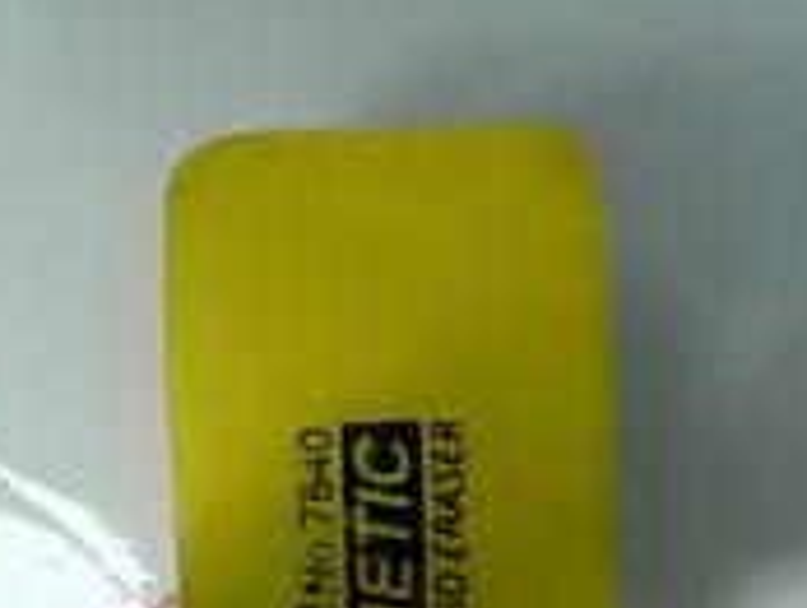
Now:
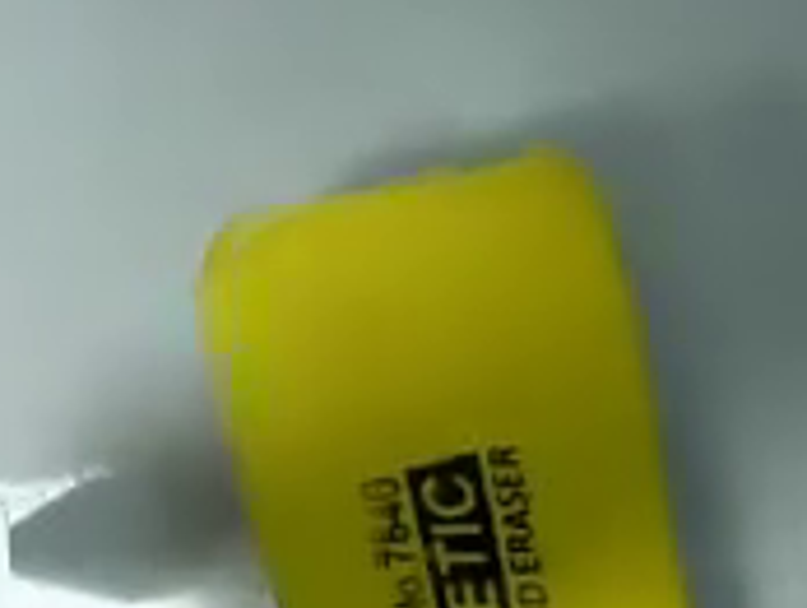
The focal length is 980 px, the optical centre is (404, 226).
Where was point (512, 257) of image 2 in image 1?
moved
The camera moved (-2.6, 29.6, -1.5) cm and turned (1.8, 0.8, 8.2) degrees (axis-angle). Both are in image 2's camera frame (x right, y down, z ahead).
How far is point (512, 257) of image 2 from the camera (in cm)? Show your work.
In image 1: it moved, so can't triangulate
Estimated depth ~ 11.2 cm
